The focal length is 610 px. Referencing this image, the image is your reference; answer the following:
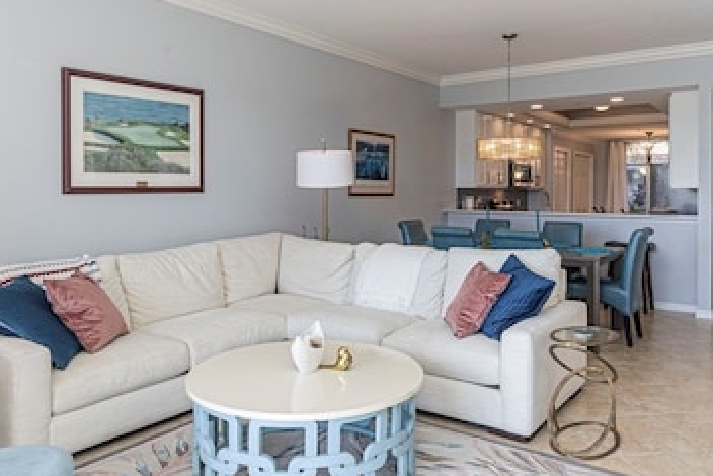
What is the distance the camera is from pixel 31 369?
2.65 metres

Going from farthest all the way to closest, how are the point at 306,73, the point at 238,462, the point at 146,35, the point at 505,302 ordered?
the point at 306,73 → the point at 146,35 → the point at 505,302 → the point at 238,462

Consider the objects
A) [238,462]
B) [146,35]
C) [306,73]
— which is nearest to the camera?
[238,462]

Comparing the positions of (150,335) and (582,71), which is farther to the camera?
(582,71)

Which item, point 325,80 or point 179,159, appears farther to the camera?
point 325,80

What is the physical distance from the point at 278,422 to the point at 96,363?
1.18 m

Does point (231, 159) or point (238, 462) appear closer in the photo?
point (238, 462)

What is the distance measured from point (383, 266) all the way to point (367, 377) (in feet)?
5.23

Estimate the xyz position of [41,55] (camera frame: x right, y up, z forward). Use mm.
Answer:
(-1839, 1073, 3491)

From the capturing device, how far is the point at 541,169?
8.94 metres

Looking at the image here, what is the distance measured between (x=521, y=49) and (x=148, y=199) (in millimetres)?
3719

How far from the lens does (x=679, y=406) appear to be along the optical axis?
360cm

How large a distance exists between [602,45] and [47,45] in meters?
4.64

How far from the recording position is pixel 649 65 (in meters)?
5.78

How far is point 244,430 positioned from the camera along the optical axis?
2.78 metres

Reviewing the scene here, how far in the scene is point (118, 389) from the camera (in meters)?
3.01

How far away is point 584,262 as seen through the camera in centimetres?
474

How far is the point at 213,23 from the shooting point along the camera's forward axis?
14.7ft

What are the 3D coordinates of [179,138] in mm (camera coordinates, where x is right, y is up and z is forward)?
(-1257, 716, 4280)

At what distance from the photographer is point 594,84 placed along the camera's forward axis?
20.1 ft

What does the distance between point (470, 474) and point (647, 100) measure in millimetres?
5680

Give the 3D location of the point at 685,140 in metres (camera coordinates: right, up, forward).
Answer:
(3.41, 1.02, 6.16)

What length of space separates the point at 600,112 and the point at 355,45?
4508 mm
